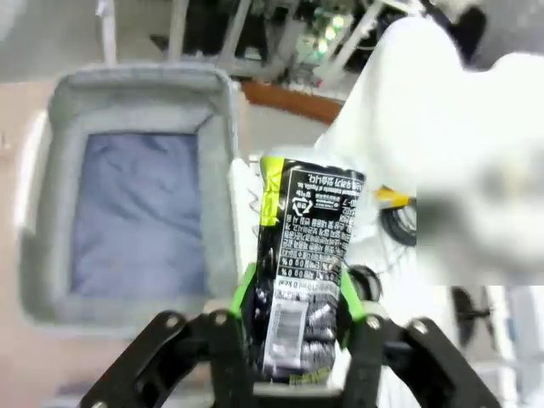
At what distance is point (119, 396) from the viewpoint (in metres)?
0.07

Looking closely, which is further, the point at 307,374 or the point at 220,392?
the point at 307,374

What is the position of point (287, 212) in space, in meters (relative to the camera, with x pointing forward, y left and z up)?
(0.125, -0.004, 0.003)

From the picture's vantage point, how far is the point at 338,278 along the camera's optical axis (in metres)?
0.13

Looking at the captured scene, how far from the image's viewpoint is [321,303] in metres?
0.13

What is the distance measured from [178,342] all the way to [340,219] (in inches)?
3.15

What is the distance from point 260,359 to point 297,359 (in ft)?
0.05

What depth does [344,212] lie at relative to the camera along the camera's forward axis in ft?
0.41

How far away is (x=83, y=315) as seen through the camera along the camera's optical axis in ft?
0.92

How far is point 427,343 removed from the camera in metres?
0.09

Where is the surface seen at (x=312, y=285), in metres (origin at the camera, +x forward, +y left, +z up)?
(0.127, -0.014, -0.028)

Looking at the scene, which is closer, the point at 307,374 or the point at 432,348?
the point at 432,348

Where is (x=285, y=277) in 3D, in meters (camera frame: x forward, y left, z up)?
(0.128, -0.003, -0.024)

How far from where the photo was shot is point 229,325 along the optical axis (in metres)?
0.10

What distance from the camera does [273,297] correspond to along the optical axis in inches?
5.04

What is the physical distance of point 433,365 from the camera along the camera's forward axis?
8.7 centimetres

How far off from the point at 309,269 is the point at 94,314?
0.914 ft

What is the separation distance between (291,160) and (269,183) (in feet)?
0.04

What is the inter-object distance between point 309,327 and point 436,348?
56mm
